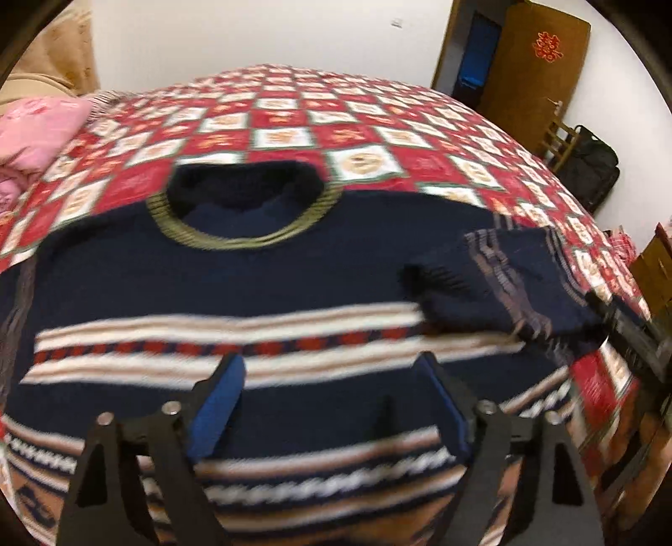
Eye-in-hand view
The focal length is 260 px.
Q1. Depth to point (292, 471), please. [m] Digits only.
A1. 0.105

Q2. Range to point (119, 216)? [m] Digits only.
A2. 0.169

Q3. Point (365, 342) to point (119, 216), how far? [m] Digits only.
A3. 0.234

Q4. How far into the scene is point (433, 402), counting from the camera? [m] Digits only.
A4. 0.091

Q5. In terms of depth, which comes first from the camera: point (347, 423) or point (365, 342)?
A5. point (347, 423)

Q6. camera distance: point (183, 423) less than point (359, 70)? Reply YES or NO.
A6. YES

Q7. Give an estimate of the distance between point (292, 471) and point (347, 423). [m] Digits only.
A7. 0.040

